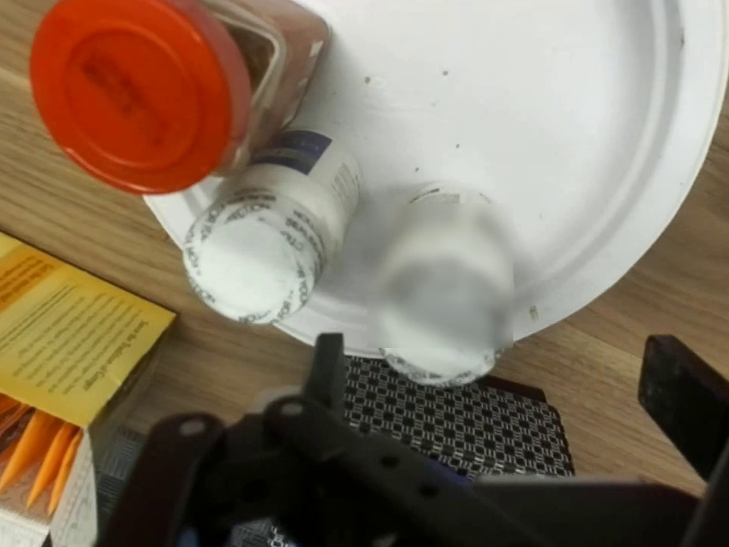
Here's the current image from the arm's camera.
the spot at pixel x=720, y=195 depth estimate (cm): 21.8
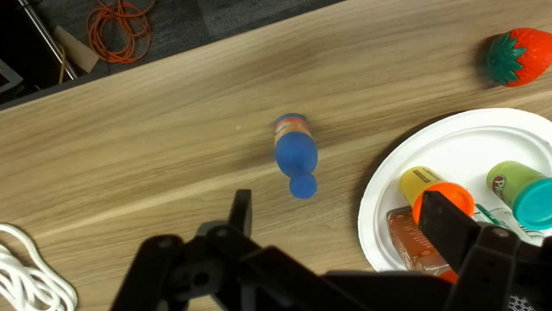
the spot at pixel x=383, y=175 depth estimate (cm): 30.0
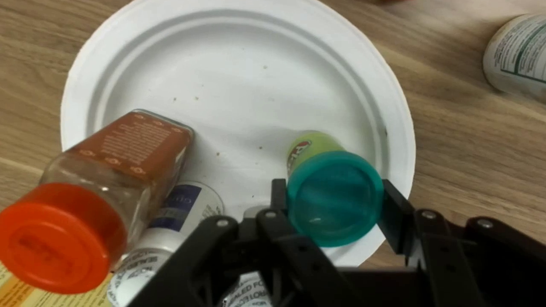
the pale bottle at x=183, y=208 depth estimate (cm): 19.2
